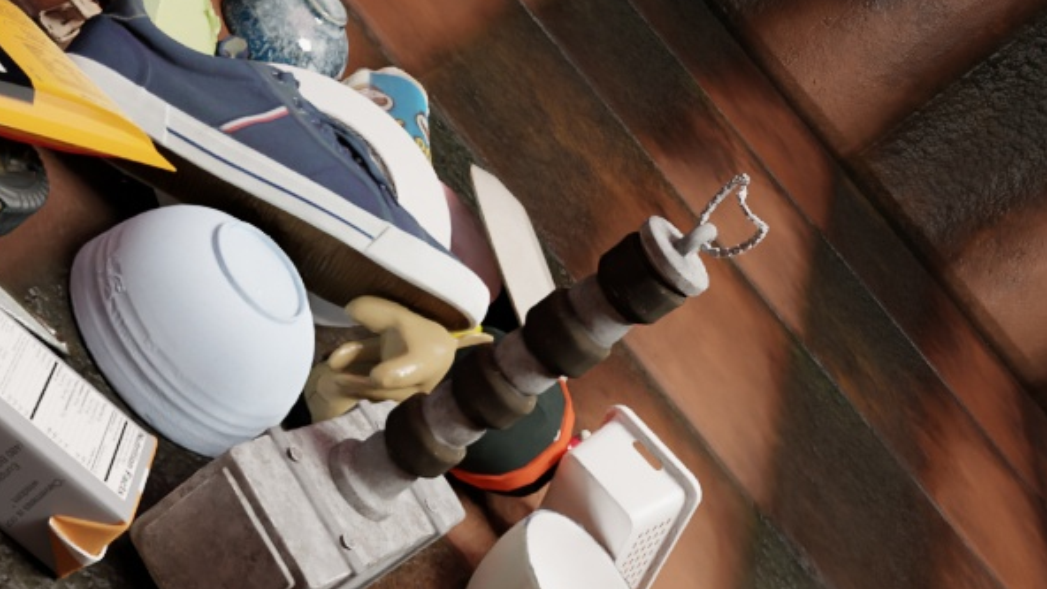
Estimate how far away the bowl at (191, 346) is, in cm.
89.1
